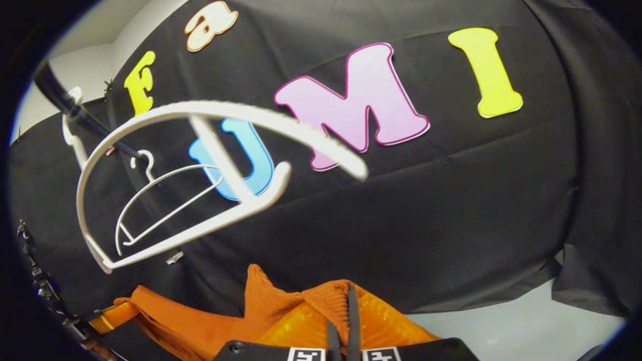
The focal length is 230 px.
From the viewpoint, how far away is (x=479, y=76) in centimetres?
42.9

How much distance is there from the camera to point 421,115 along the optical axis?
51.7cm

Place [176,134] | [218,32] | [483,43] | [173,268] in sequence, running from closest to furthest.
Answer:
[483,43] → [218,32] → [176,134] → [173,268]

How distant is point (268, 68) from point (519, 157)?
803mm

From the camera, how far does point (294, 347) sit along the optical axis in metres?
0.069

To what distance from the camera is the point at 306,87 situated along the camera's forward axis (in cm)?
55.8

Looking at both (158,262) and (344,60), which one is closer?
(344,60)

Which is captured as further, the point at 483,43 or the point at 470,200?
the point at 470,200

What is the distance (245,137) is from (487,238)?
2.983 feet

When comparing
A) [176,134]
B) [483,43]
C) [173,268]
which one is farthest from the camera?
[173,268]

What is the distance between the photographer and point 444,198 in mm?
594

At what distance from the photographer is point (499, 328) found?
0.642m

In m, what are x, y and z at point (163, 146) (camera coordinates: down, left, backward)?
(-0.161, 0.652, -0.751)

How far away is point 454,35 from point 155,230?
4.743 ft

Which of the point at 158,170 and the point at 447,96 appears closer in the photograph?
the point at 447,96

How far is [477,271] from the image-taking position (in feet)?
2.302

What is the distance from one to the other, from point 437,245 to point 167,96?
46.09 inches

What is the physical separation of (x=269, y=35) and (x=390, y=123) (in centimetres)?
46.4

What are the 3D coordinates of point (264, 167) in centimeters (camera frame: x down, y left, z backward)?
(-4.6, 17.4, -68.0)

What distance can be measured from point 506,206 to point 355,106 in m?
0.611

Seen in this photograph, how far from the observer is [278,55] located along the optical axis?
545mm

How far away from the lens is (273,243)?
80.1 centimetres

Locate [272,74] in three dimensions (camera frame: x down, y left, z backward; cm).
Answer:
(-34.1, 14.5, -56.9)
